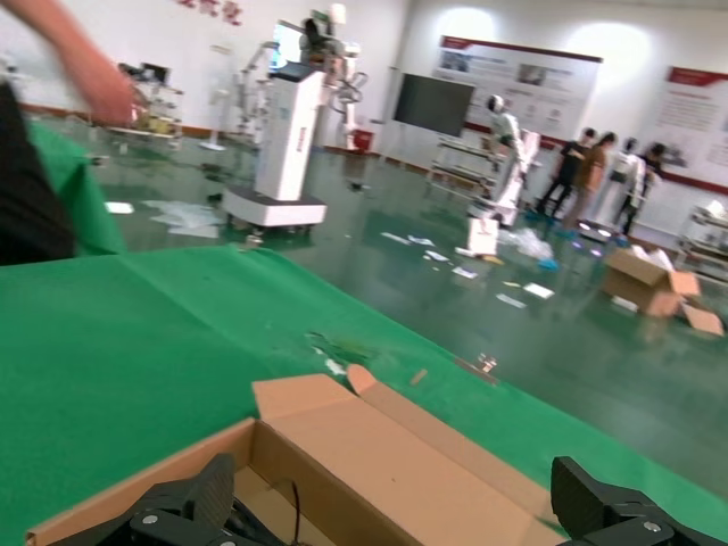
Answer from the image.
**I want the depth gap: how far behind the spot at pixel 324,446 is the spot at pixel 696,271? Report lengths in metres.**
4.22m

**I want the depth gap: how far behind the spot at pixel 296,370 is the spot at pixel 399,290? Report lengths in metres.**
2.24m

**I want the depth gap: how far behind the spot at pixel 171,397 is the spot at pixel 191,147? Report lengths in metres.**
4.36m

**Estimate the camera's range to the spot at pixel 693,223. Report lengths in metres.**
4.70m

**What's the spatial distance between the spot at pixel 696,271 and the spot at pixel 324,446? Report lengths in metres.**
5.48m

